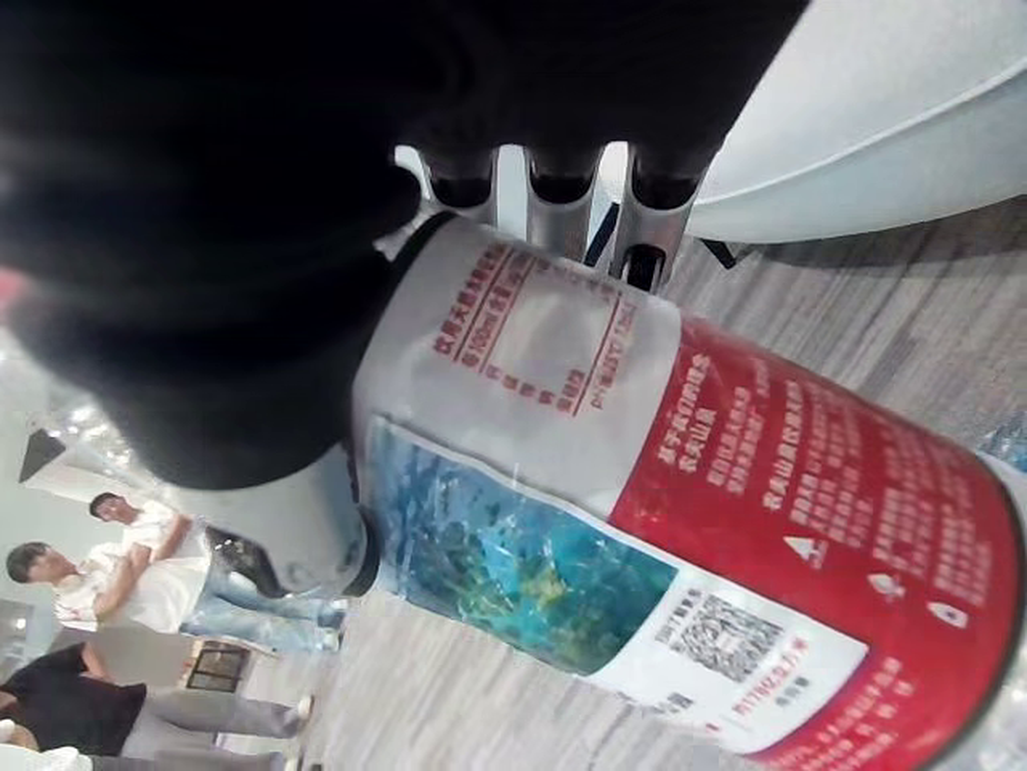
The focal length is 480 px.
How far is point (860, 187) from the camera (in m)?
0.406
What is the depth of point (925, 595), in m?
0.074
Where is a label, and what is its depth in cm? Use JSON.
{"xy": [840, 545], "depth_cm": 7.5}
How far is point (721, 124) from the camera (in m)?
0.067
